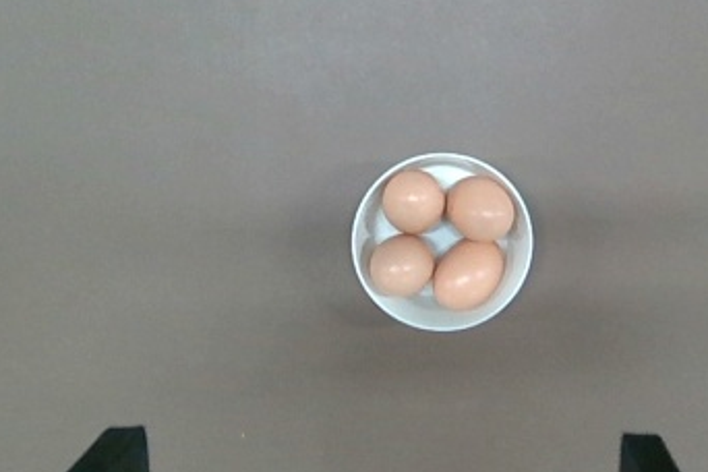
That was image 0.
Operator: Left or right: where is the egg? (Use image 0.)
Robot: right
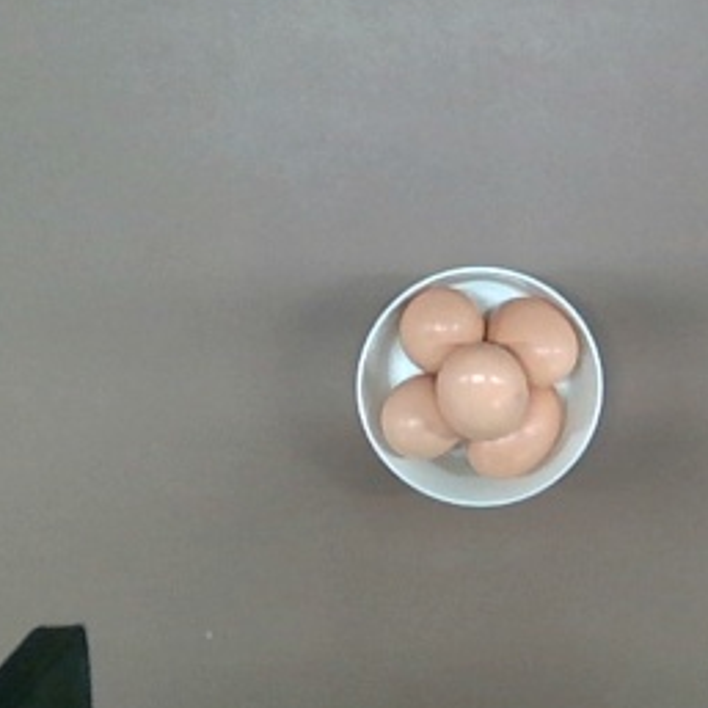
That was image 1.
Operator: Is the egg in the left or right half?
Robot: right
